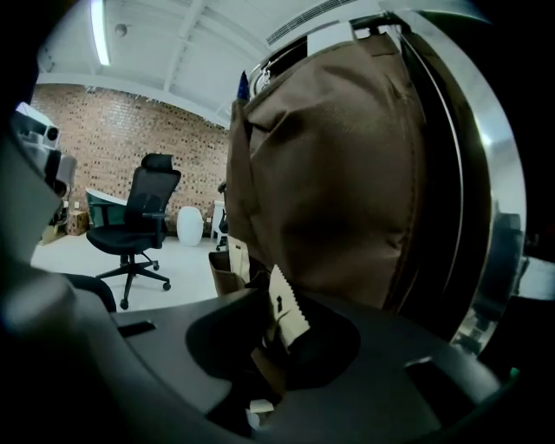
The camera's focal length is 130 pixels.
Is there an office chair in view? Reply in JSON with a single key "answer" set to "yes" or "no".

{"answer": "yes"}

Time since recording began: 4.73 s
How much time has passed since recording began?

4.73 seconds have passed since recording began.

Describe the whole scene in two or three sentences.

A large piece of brown fabric hangs on the right side of the view, close to a curved shiny metal surface, while the dark gripper holds a cream-coloured piece with a zigzag edge. Behind it is a bright room with a pale floor, a brick wall and a white ceiling. A black office chair on wheels stands on the left.

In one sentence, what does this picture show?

It shows a wide-angle view from a dark gripper near a large hanging brown fabric item, in a bright room with a brick wall and an office chair.

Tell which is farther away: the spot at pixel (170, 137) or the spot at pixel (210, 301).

the spot at pixel (170, 137)

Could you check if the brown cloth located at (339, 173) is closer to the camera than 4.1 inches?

yes

